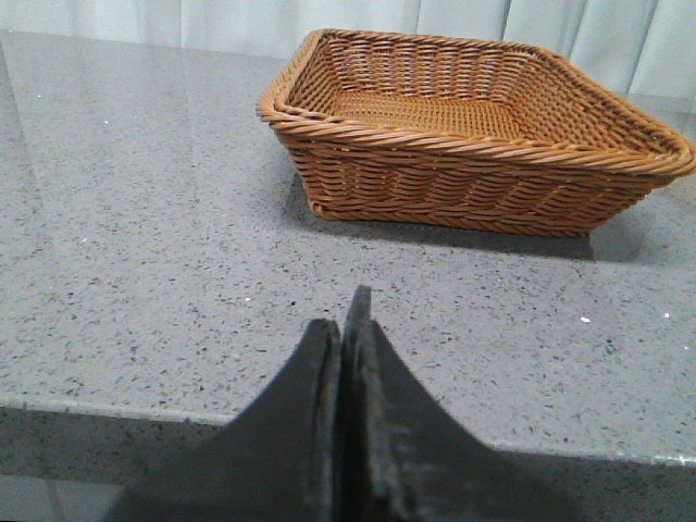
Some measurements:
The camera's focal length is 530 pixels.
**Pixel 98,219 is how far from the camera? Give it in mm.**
298 mm

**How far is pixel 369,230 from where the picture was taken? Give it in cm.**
31.4 cm

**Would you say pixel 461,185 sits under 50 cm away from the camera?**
Yes

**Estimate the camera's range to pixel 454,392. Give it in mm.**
204 mm

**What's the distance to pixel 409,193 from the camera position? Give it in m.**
0.297 m

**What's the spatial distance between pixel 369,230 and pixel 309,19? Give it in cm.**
51.2 cm

